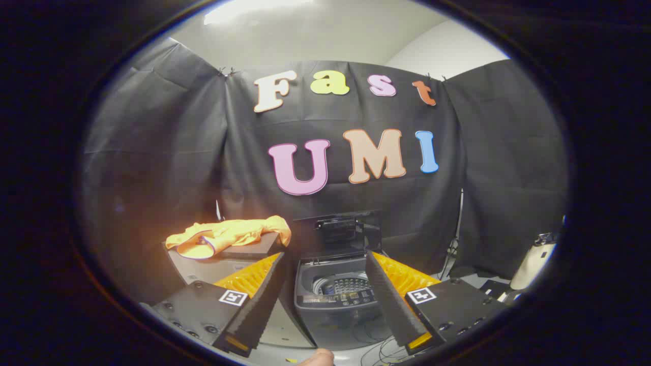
The picture puts the dark flat box near column 254, row 249 at a depth of 34 centimeters.
The camera depth at the grey stand near column 201, row 269 is 26 centimeters.
The clothes near column 231, row 235 appear at a camera distance of 38 centimeters.
The camera sees pixel column 428, row 259 at a depth of 108 centimeters.
